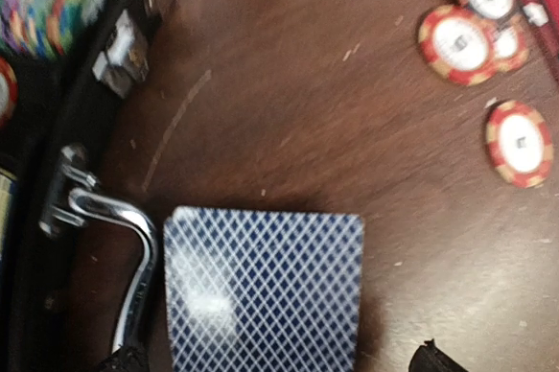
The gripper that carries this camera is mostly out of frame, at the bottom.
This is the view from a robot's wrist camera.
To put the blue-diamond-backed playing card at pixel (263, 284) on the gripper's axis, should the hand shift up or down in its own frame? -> Up
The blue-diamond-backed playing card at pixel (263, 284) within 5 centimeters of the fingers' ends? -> Yes
